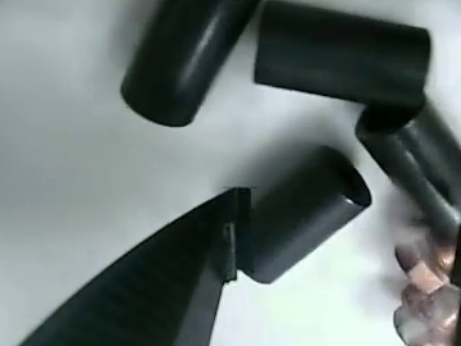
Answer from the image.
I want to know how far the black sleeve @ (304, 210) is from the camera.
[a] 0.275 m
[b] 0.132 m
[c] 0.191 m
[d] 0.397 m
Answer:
b
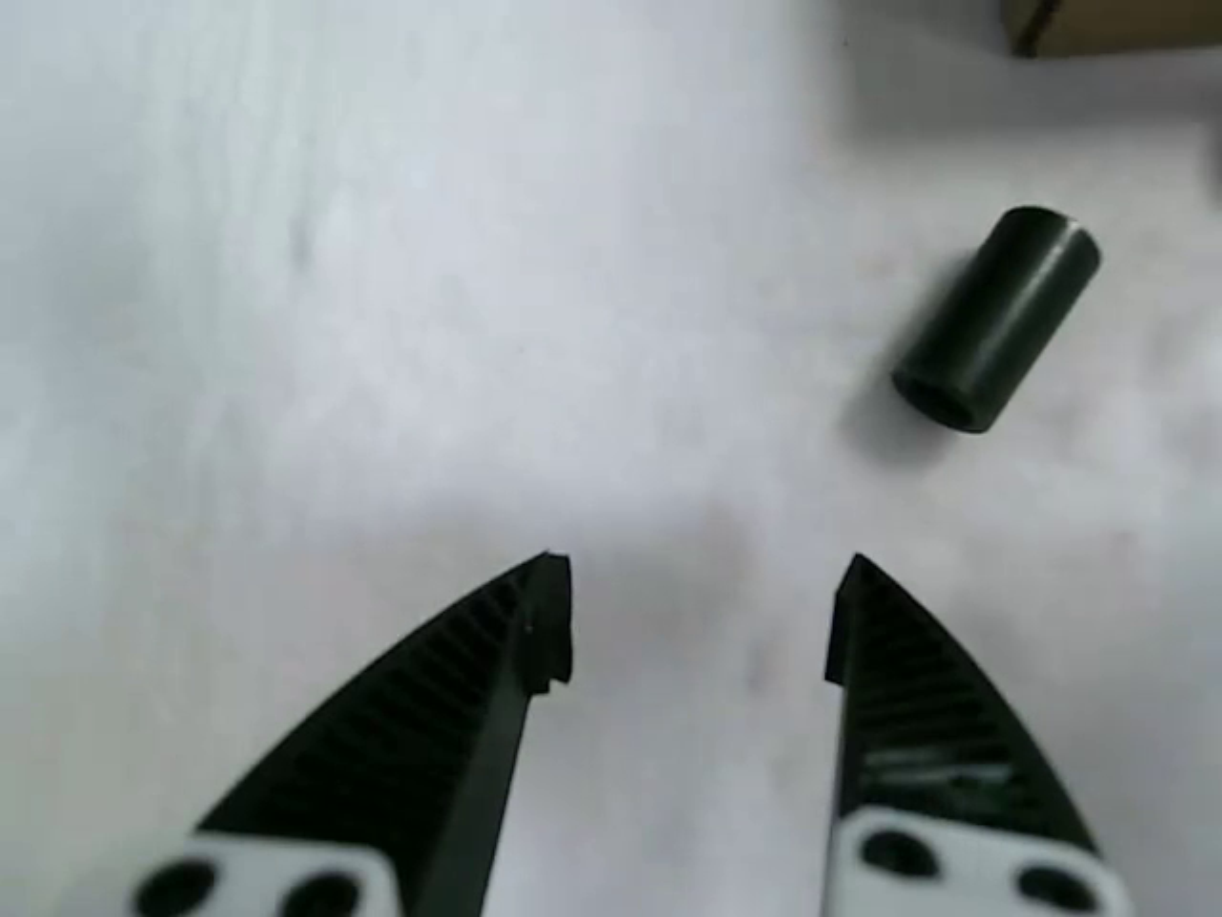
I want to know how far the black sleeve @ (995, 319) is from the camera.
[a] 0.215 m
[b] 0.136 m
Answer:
b
